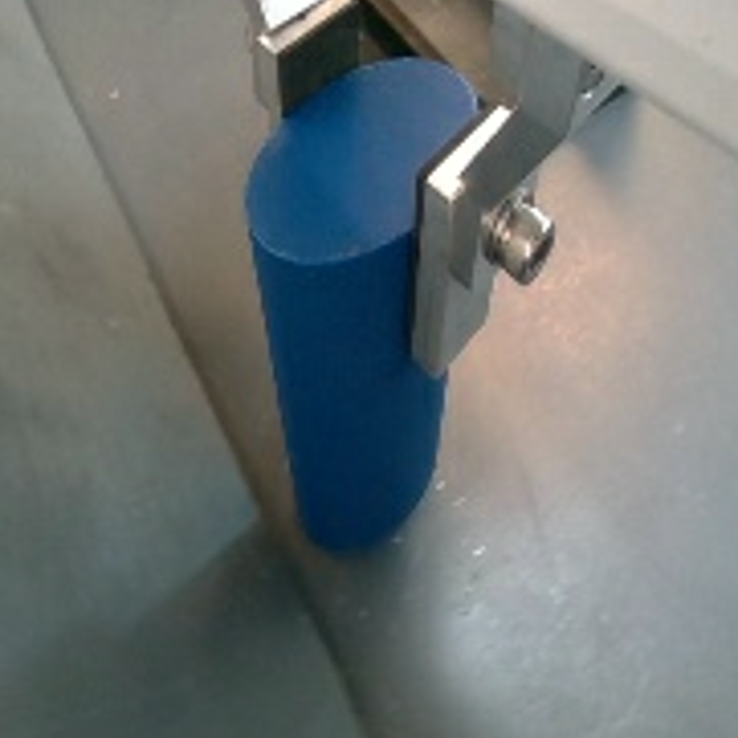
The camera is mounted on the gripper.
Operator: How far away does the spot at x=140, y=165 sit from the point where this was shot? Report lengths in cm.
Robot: 27cm or so.
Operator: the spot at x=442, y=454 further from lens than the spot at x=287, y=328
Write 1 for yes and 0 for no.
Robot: 1
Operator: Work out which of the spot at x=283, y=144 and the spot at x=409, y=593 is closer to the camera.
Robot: Should be the spot at x=283, y=144.
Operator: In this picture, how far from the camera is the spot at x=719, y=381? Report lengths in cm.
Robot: Its depth is about 22cm.
